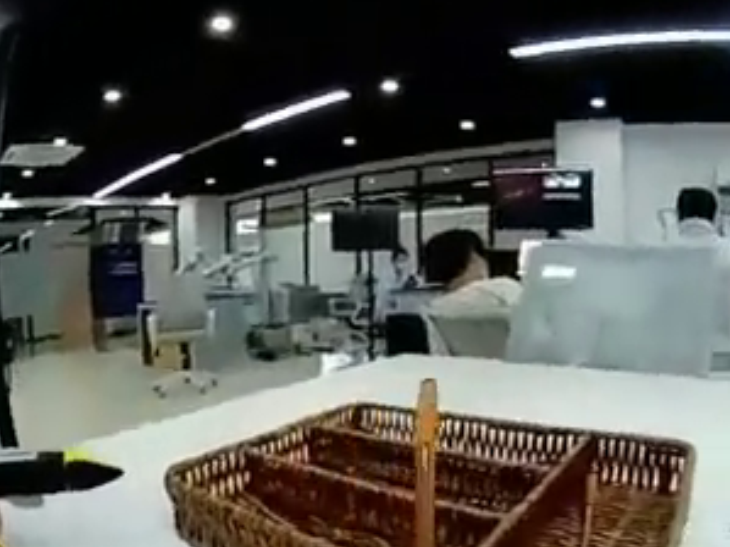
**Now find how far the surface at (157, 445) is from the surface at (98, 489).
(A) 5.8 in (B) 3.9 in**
(B) 3.9 in

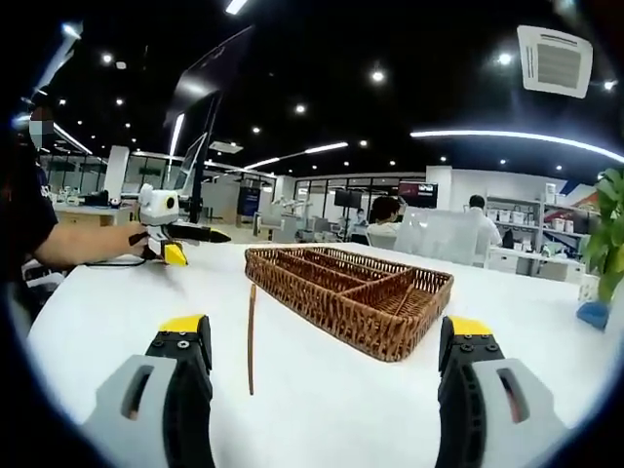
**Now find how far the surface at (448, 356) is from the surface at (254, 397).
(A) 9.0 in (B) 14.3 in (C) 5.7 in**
(C) 5.7 in

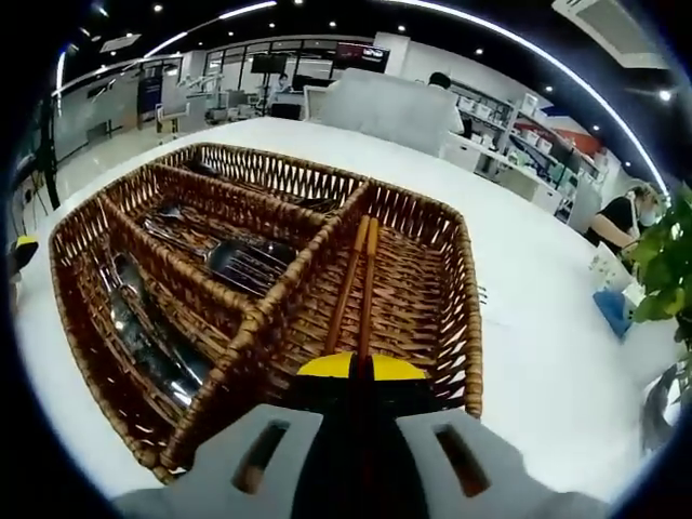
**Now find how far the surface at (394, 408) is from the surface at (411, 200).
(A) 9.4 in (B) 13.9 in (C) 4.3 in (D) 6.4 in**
(A) 9.4 in

